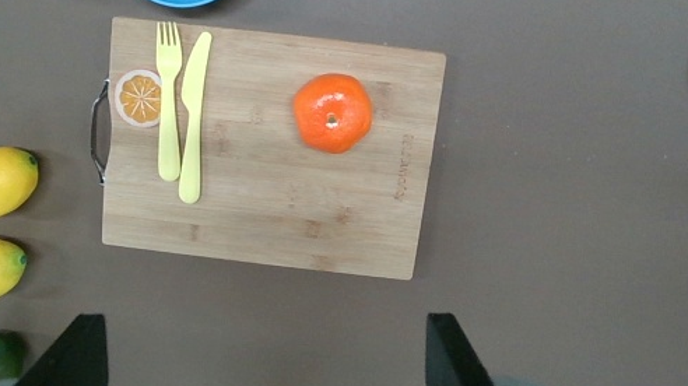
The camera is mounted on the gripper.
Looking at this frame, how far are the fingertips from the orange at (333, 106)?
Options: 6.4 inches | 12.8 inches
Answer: 12.8 inches
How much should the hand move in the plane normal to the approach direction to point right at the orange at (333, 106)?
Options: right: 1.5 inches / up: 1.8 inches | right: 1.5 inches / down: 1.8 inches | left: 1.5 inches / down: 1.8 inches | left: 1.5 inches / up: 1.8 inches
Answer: right: 1.5 inches / up: 1.8 inches
